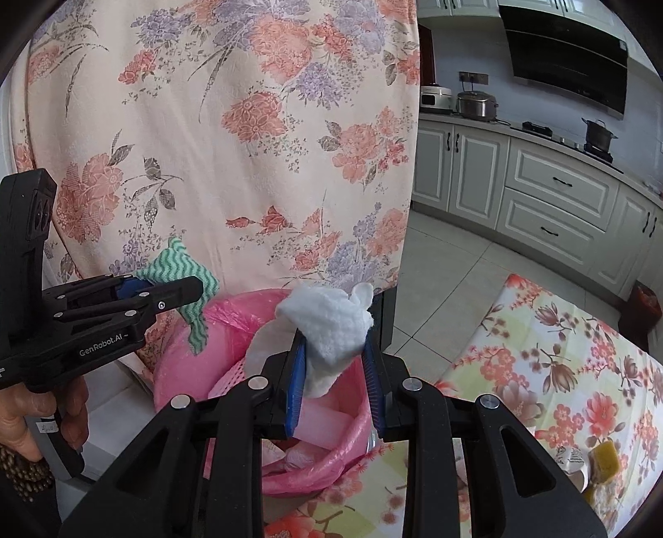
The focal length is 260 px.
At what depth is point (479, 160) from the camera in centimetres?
130.1

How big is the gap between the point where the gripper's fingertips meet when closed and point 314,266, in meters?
0.329

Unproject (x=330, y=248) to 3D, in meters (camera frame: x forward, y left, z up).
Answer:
(0.474, 0.004, 0.047)

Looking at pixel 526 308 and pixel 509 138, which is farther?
pixel 509 138

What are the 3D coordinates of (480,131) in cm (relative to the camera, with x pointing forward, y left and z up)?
(118.7, -89.6, 86.6)

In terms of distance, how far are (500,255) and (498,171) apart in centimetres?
53.8

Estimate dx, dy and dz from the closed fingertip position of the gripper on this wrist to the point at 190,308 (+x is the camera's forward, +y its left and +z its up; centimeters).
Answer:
(4.0, 10.7, 1.0)

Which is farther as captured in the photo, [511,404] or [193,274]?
[511,404]

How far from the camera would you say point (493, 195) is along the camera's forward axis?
1.346 metres

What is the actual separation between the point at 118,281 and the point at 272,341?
0.143m

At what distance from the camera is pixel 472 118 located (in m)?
1.254

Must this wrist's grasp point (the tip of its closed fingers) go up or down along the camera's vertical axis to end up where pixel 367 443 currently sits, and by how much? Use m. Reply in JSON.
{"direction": "down", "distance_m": 0.131}

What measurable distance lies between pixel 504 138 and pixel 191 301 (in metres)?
1.657

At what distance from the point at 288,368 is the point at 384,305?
2.346 ft

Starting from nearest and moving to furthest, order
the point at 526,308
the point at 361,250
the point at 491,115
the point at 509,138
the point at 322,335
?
the point at 322,335 → the point at 526,308 → the point at 361,250 → the point at 509,138 → the point at 491,115

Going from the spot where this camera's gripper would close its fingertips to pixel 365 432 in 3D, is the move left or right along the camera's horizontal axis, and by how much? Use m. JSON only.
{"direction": "right", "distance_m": 0.026}

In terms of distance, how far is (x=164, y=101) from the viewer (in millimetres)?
197

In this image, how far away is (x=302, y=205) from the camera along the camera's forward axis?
0.378 m

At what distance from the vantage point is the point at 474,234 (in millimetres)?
1606

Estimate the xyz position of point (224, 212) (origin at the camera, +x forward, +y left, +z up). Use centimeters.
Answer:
(32.4, 14.9, 8.4)

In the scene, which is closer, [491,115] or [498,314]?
[498,314]

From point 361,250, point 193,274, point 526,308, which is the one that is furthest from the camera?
point 361,250

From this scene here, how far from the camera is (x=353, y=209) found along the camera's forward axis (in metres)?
0.480

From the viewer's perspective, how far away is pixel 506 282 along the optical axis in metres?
0.384

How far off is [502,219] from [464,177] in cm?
37.8

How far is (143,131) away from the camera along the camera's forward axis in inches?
7.81

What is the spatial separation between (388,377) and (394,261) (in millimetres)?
589
